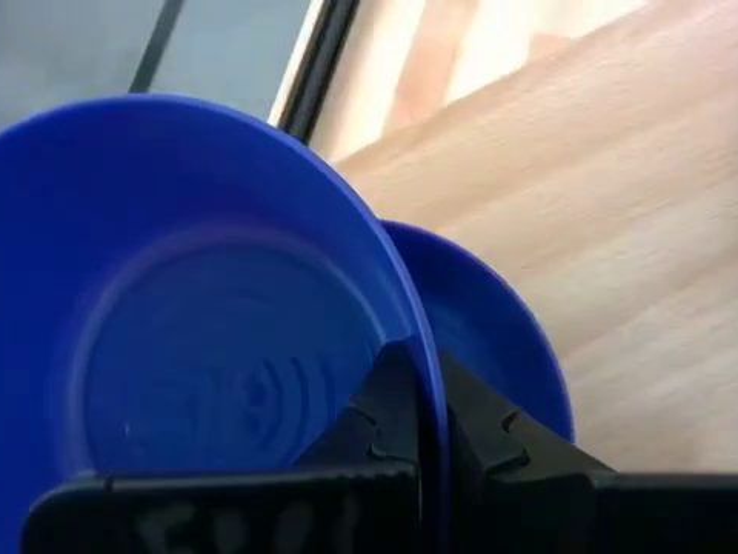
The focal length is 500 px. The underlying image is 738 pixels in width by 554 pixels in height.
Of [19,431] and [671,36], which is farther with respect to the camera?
[671,36]

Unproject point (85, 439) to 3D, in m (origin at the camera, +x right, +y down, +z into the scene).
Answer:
(-0.082, 0.047, 0.144)

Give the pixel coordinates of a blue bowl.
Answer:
(489, 347)

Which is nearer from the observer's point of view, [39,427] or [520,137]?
[39,427]

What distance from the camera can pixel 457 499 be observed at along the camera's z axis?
7.3 centimetres

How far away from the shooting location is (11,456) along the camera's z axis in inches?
5.32

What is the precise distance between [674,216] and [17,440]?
0.703 feet

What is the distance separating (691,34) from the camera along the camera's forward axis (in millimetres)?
178

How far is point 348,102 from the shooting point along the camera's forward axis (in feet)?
1.276

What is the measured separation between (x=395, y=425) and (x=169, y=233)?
9.6 cm

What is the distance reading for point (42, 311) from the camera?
137 mm

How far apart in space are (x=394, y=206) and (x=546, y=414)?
0.103m

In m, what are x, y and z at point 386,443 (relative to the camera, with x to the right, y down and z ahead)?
(0.002, 0.021, 0.064)

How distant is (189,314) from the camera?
0.140m

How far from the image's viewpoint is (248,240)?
0.446 ft

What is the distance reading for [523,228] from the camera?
0.183 m

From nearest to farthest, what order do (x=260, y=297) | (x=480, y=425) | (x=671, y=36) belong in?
(x=480, y=425) < (x=260, y=297) < (x=671, y=36)

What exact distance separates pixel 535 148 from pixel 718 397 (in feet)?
0.344
